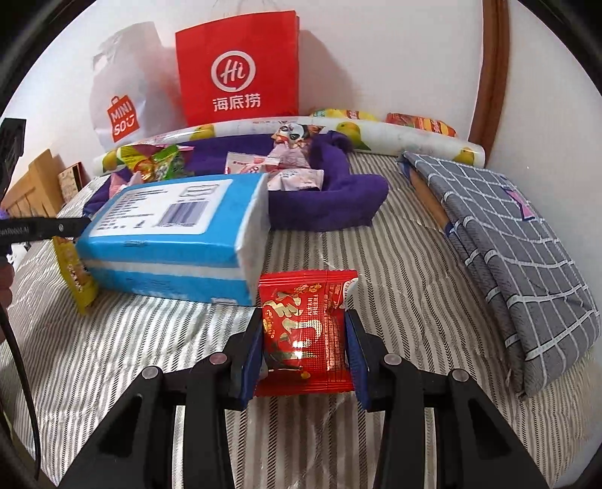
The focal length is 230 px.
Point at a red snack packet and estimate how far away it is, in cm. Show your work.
Position in the image: (304, 304)
Endpoints: (264, 331), (344, 334)
Size in pixels = sqrt((344 - 264)**2 + (334 - 331)**2) = 80 px
Real size ~ 3.6 cm
Depth = focal length * real size / size in pixels = 230 * 3.6 / 80 = 10.3 cm
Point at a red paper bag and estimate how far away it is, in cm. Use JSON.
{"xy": [237, 65], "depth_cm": 29.2}
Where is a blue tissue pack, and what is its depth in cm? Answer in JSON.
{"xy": [184, 238], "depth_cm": 11.5}
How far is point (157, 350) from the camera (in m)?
0.121
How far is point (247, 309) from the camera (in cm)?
15.0
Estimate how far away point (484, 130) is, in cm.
39.9
